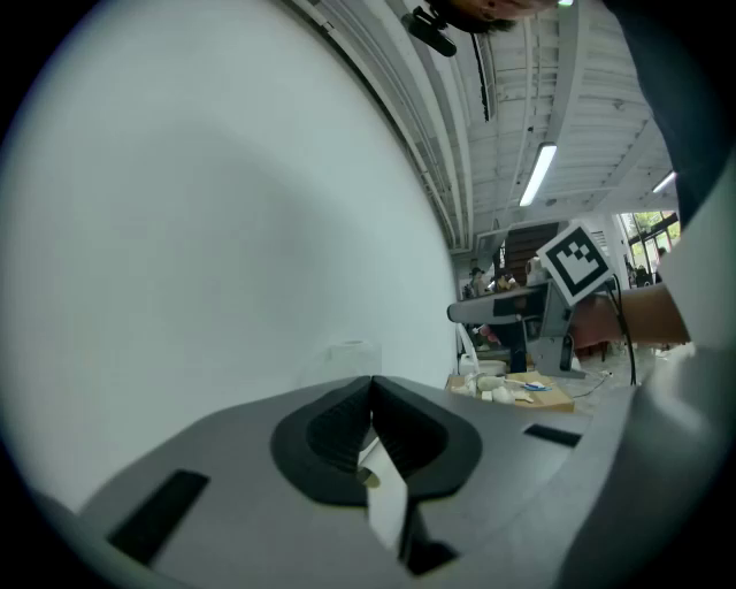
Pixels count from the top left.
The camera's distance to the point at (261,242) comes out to 19 cm.
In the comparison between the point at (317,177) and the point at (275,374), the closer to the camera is the point at (275,374).
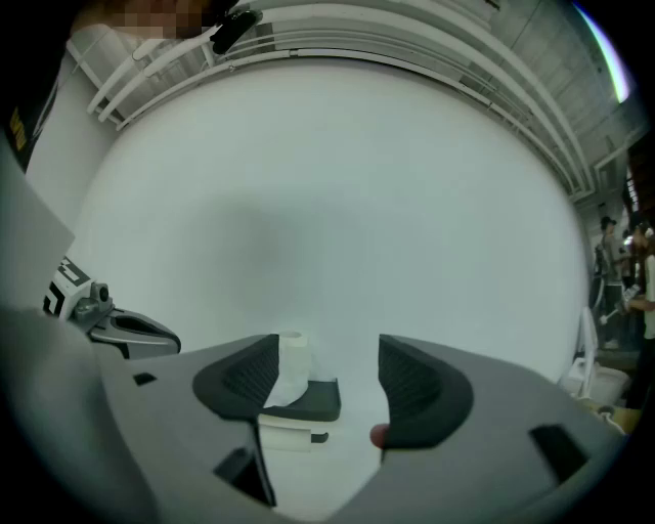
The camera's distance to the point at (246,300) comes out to 28 cm.
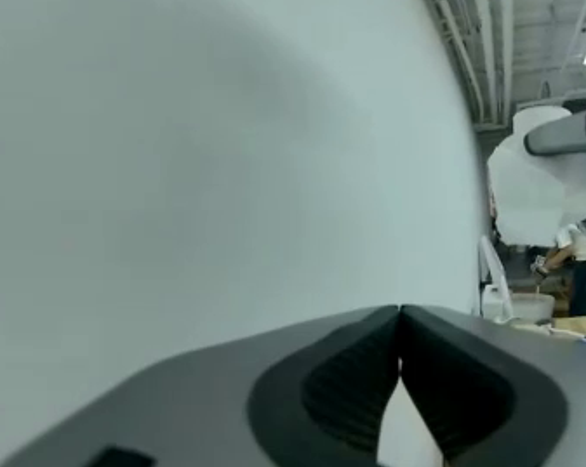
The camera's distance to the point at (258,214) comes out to 28 cm.
